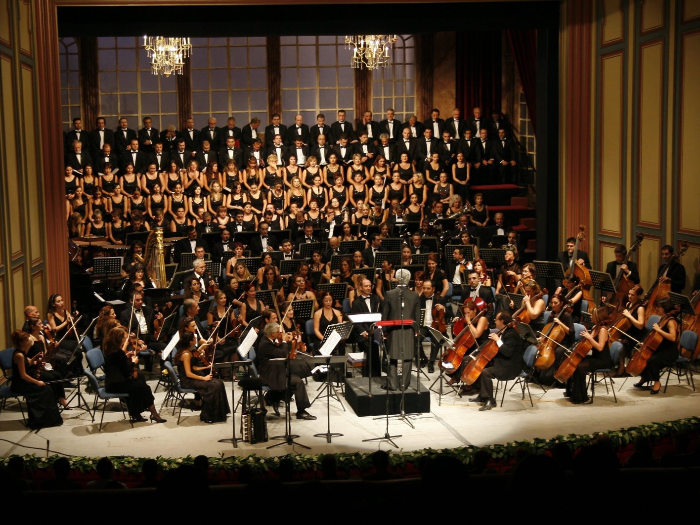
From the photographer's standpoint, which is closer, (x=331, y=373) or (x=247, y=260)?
(x=331, y=373)

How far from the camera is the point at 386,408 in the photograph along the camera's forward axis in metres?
8.48

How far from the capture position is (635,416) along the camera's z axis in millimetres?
8510

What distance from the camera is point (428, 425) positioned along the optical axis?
8447 millimetres

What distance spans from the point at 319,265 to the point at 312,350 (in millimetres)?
2143

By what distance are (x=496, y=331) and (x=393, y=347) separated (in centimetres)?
111

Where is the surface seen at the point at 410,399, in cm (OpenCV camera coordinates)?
(60, 136, 877)

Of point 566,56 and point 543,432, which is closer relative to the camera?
point 543,432

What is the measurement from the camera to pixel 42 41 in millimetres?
11461

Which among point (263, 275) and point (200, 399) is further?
point (263, 275)

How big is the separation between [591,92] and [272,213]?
5358 mm

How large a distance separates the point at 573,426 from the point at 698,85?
4.94m

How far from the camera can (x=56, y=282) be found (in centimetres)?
1169

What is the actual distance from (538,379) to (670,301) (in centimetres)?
160

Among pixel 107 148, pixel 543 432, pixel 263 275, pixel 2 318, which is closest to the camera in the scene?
pixel 543 432

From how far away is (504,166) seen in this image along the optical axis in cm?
1582

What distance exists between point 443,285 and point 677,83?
3.89m

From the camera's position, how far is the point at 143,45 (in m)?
17.7

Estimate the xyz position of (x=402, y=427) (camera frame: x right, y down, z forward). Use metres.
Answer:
(0.50, 1.57, 8.42)

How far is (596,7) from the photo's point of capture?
12.8 metres

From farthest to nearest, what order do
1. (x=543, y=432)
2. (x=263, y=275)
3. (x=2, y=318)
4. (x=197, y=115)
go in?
(x=197, y=115) → (x=263, y=275) → (x=2, y=318) → (x=543, y=432)

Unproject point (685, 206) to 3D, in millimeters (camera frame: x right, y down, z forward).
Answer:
(4197, -702, 11089)

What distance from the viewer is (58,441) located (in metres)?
8.04
